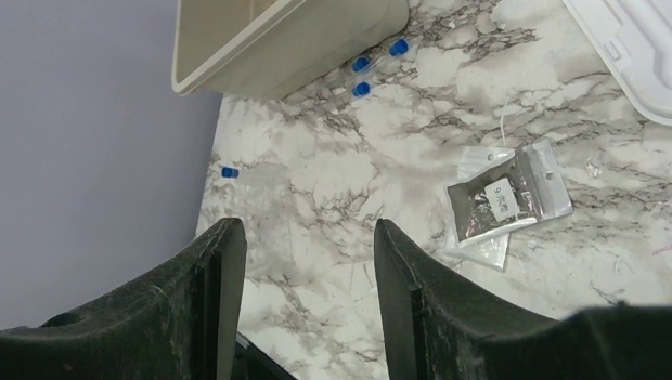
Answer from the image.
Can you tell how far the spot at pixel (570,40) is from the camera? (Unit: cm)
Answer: 35.2
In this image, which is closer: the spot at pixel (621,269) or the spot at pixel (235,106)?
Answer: spot at pixel (621,269)
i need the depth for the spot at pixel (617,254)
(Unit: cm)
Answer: 31.2
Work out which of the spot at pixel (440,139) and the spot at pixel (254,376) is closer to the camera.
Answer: spot at pixel (440,139)
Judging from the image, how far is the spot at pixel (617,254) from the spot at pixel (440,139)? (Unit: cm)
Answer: 17.4
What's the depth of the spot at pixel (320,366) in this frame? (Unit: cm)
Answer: 51.7
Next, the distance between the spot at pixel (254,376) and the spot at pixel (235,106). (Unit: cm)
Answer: 40.4
